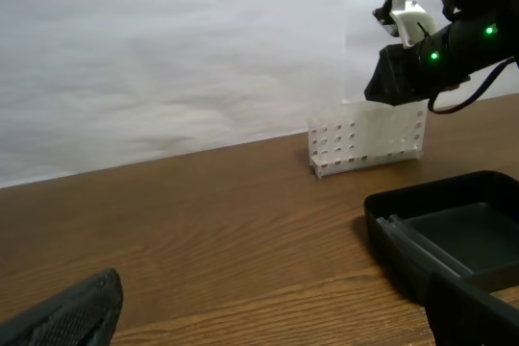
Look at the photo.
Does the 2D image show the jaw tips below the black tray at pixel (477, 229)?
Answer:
yes
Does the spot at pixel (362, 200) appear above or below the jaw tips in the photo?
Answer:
above
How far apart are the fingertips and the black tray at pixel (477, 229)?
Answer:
approximately 34.9 cm
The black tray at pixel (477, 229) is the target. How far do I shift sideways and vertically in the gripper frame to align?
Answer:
right by 22.1 cm, then down by 14.0 cm
